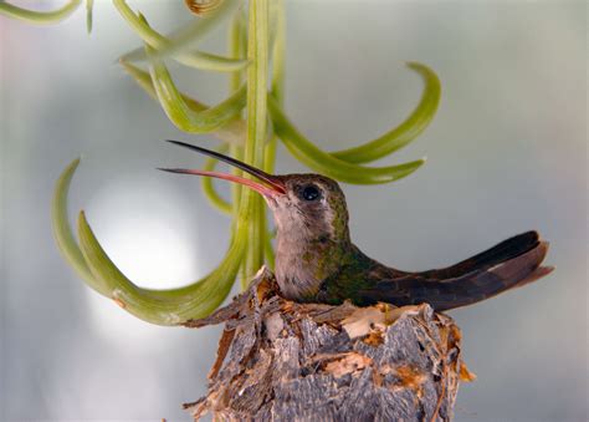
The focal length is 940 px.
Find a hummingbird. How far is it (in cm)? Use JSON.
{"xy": [354, 271], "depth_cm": 17.4}
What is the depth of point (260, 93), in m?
0.168
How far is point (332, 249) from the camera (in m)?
0.175
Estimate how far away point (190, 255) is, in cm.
22.7
